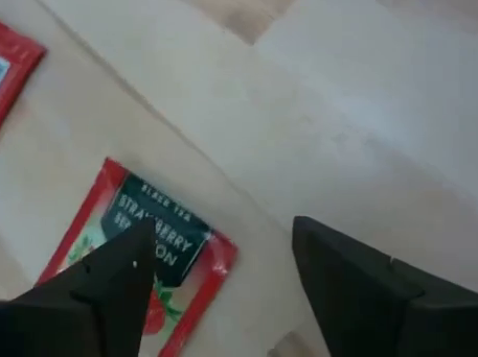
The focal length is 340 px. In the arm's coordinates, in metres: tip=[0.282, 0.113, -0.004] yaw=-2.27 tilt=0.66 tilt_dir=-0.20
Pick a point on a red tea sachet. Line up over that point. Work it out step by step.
Red tea sachet: at (169, 227)
Spot straight below the gripper: (235, 230)
Gap right in the image ≈ -0.024 m
Gap up in the image ≈ 0.002 m
Image right, in the arm's axes = (cos(yaw), sin(yaw)) = (cos(-2.27), sin(-2.27)) = (-0.644, -0.765)
Image up, in the arm's axes = (-sin(yaw), cos(yaw)) = (0.765, -0.644)
Move = gap right × image right + gap up × image up = -0.024 × (-0.644, -0.765) + 0.002 × (0.765, -0.644) = (0.017, 0.017) m
Target = tip + move = (0.282, 0.113) + (0.017, 0.017) = (0.299, 0.130) m
Length of the move = √(0.017² + 0.017²) = 0.024 m
Lined up already (within 0.02 m)? 0.024 ≥ 0.02, so no
